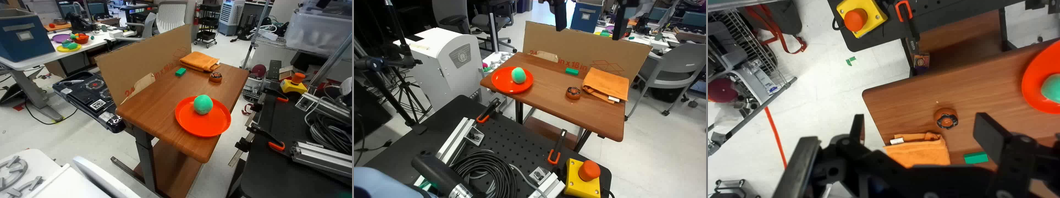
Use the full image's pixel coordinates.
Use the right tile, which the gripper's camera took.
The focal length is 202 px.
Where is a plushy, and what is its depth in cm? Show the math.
Location: (1052, 88)
Endpoints: (1050, 76), (1050, 100)
Size in pixels = 100 - 76 = 24 px
Physical size ≈ 5.2 cm
Depth = focal length × physical size / size in pixels = 202 × 5.2 / 24 = 43.8 cm
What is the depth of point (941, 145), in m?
0.557
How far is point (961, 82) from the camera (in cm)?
49.8
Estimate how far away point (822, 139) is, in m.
1.892
